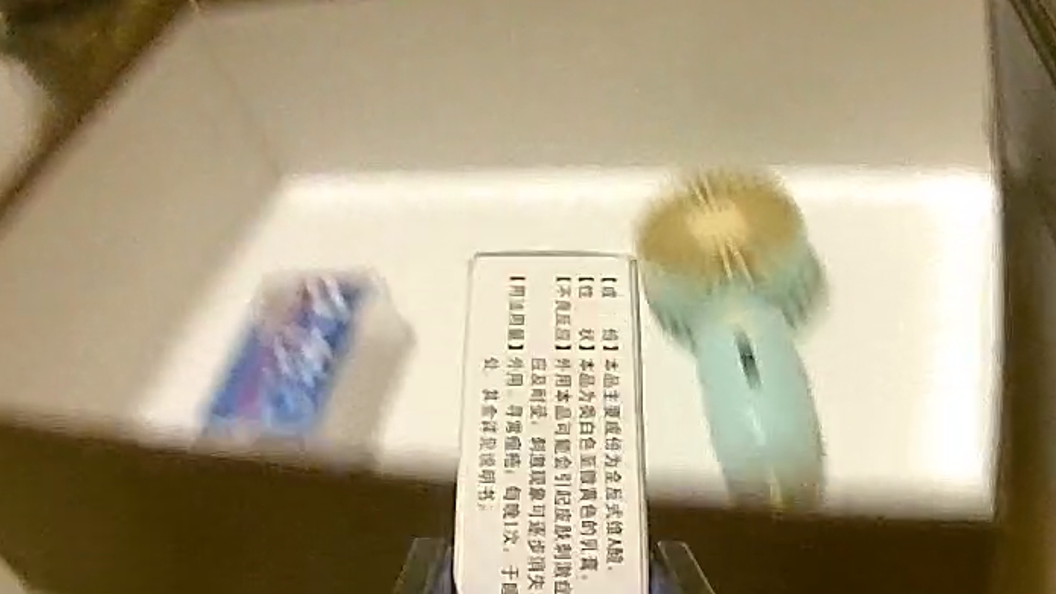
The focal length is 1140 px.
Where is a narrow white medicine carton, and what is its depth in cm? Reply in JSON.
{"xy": [547, 462], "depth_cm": 13.9}
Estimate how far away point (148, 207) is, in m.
0.464
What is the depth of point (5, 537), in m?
0.362
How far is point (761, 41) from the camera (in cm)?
42.1
